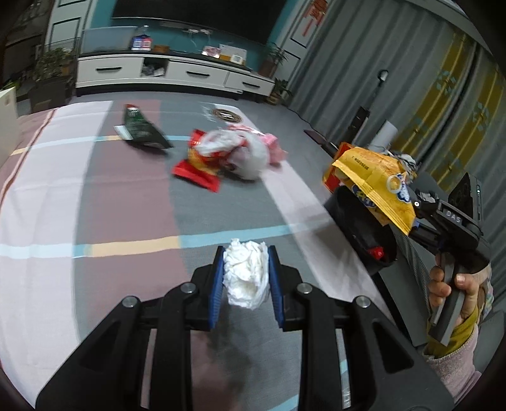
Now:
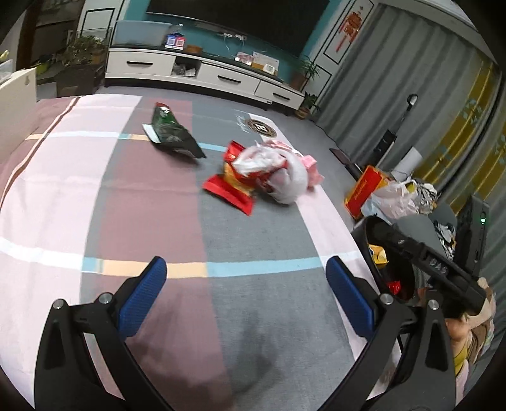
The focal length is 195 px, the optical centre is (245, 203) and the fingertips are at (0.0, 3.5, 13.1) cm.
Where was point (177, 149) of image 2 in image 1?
[147, 143]
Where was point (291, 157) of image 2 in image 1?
[250, 136]
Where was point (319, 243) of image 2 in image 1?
[287, 213]
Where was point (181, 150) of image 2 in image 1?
[151, 144]
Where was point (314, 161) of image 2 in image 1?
[274, 138]
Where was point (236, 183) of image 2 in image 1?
[201, 165]
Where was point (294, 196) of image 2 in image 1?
[257, 171]
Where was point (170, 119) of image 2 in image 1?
[139, 117]
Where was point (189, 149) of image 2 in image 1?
[157, 142]
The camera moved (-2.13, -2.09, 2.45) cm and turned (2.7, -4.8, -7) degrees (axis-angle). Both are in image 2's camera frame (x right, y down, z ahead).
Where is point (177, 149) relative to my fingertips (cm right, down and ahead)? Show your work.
Match in image 1: (147, 143)
Lens distortion: too large to triangulate
Depth by eye ~ 25.4 cm
Right of the camera ~ -9.6 cm
Down from the camera ~ -7.6 cm
Offset = (right, down, depth) - fingertips = (-9.6, -7.6, 25.4) - (0.0, 3.5, 13.1) = (-9.6, -11.1, 12.3) cm
Between the fingers? no
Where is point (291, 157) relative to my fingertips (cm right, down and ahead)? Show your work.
Match in image 1: (250, 136)
Lens distortion: too large to triangulate
Depth by eye ~ 24.8 cm
Right of the camera ~ 6.1 cm
Down from the camera ~ -6.2 cm
Offset = (right, down, depth) - fingertips = (6.1, -6.2, 24.8) - (0.0, 3.5, 13.1) = (6.1, -9.7, 11.7) cm
Between the fingers? no
